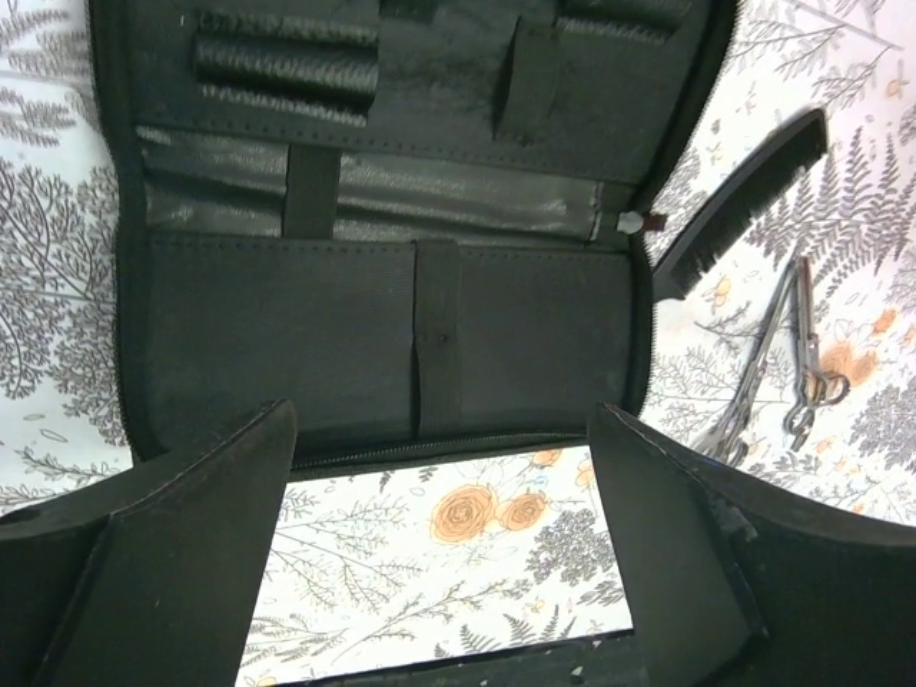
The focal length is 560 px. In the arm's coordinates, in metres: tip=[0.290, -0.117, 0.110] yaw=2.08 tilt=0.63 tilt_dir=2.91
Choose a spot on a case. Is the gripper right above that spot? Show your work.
Case: pixel (387, 199)
Where the gripper would land: (349, 314)
Gap right in the image ~ 0.017 m
Gap up in the image ~ 0.042 m
Image right, in the arm's axes = (cos(yaw), sin(yaw)) = (cos(2.08), sin(2.08)) = (-0.487, 0.873)
Image up, in the arm's axes = (-sin(yaw), cos(yaw)) = (-0.873, -0.487)
Move = gap right * image right + gap up * image up = 0.017 * (-0.487, 0.873) + 0.042 * (-0.873, -0.487) = (-0.045, -0.006) m
New position = tip + move = (0.290, -0.117) + (-0.045, -0.006) = (0.245, -0.123) m
Length of the move = sqrt((-0.045)**2 + (-0.006)**2) = 0.045 m
Lined up (within 0.02 m)? 0.045 >= 0.02, so no
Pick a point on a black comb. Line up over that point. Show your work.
Black comb: pixel (796, 146)
Where the gripper would land: (349, 314)
Gap right in the image ~ 0.239 m
Gap up in the image ~ 0.053 m
Image right, in the arm's axes = (cos(yaw), sin(yaw)) = (cos(2.08), sin(2.08)) = (-0.487, 0.873)
Image up, in the arm's axes = (-sin(yaw), cos(yaw)) = (-0.873, -0.487)
Move = gap right * image right + gap up * image up = 0.239 * (-0.487, 0.873) + 0.053 * (-0.873, -0.487) = (-0.163, 0.183) m
New position = tip + move = (0.290, -0.117) + (-0.163, 0.183) = (0.127, 0.066) m
Length of the move = sqrt((-0.163)**2 + 0.183**2) = 0.245 m
Lined up before the move (within 0.02 m)? 0.245 >= 0.02, so no
